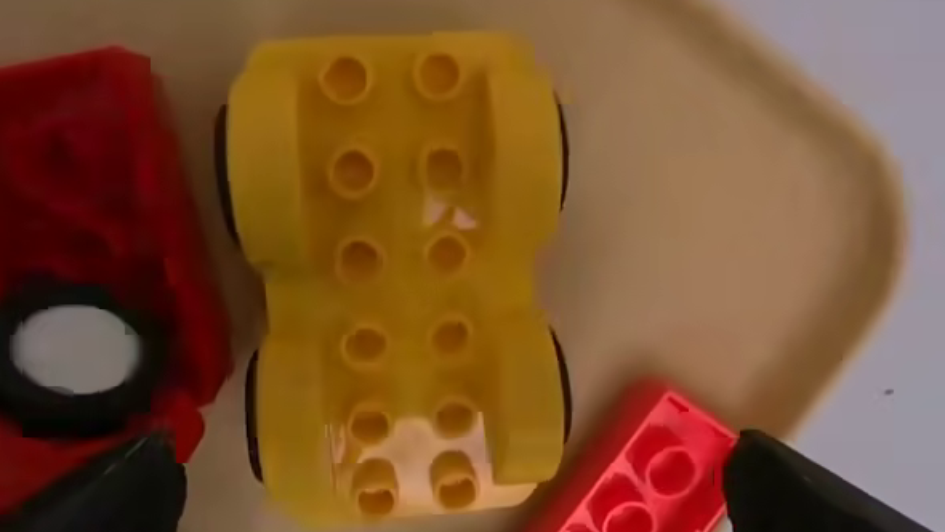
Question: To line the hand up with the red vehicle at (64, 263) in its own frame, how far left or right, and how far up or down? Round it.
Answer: 7 cm left; 2 cm up

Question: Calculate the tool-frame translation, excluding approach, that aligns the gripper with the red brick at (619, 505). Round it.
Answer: 4 cm right; 5 cm down

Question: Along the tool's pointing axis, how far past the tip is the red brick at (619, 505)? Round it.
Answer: roughly 3 cm

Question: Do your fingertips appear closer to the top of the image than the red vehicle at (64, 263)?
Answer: no

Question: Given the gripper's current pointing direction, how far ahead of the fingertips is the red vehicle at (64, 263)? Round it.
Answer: roughly 3 cm

